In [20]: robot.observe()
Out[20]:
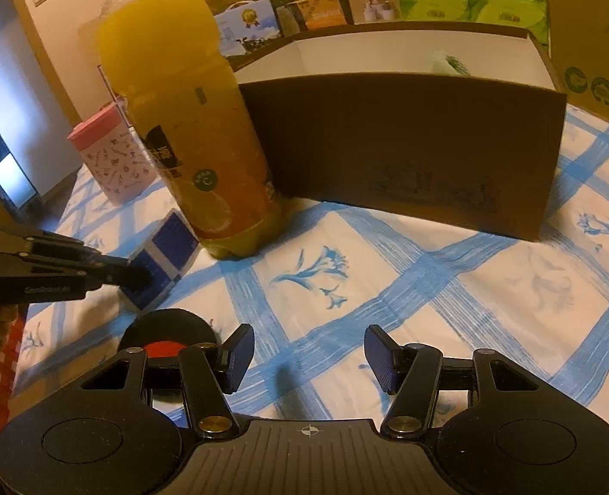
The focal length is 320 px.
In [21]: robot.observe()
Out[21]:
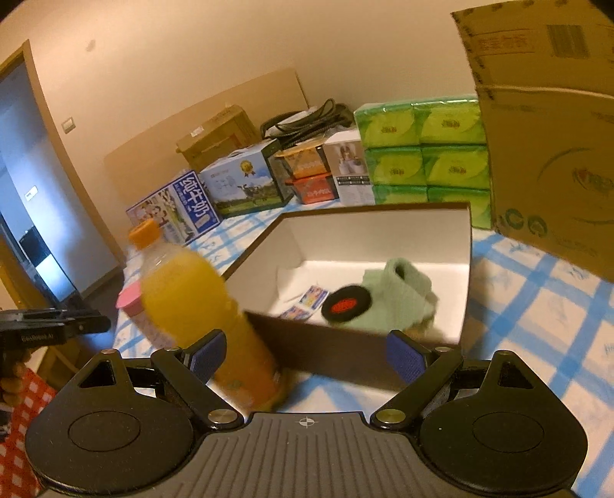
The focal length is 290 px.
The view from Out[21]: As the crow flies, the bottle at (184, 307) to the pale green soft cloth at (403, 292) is 9.5 inches.
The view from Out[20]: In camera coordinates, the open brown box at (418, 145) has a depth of 7.7 inches.
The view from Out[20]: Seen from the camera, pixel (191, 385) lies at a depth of 3.0 inches.
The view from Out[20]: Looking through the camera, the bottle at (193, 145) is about 8.0 inches away.
